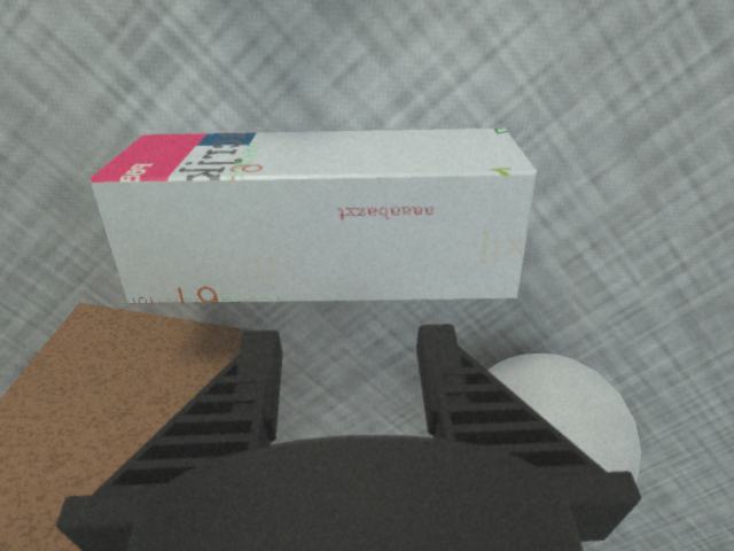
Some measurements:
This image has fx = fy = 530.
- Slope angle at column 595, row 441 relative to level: 50 degrees
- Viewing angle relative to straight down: 32 degrees
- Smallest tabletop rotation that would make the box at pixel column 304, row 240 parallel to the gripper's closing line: 1 degree
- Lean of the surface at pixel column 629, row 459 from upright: 40 degrees
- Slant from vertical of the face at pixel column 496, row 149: 0 degrees
